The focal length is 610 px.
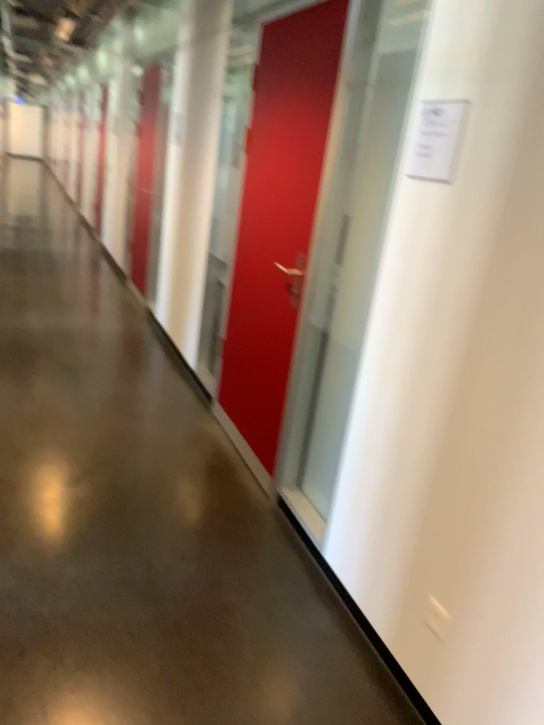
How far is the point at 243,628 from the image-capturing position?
2020mm

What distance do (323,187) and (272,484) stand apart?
138 centimetres

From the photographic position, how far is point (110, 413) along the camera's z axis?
11.4ft

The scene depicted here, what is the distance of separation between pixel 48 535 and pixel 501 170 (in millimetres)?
2004

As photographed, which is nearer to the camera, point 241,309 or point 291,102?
point 291,102

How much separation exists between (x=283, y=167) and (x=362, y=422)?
1204mm

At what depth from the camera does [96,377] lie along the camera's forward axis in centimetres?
397

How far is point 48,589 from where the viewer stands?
207 cm

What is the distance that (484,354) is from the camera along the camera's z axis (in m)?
1.58

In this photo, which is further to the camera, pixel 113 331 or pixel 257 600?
pixel 113 331

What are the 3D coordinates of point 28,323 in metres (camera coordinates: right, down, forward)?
(-1.87, -0.24, 4.68)

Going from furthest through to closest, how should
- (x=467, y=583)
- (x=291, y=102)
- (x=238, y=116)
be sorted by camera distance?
(x=238, y=116), (x=291, y=102), (x=467, y=583)

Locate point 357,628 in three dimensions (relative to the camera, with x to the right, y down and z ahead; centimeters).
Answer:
(30, 95, 210)

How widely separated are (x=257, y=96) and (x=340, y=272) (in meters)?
0.94

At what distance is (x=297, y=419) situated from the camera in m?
2.69

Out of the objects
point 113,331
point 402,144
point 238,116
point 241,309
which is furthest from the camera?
point 113,331

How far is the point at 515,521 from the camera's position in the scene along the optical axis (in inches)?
56.2

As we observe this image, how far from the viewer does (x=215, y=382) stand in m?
3.34

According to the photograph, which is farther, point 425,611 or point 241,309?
point 241,309

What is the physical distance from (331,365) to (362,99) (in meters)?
1.03

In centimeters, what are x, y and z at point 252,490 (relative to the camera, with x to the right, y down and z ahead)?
(-9, 63, 283)

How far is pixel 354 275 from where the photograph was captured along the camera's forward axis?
2.36m

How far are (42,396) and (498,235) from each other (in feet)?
9.17
